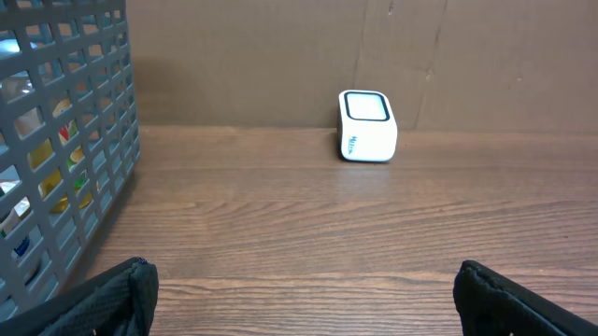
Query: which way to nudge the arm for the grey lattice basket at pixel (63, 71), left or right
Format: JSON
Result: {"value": "left"}
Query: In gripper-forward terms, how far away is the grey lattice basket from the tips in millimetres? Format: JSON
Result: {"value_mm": 154}
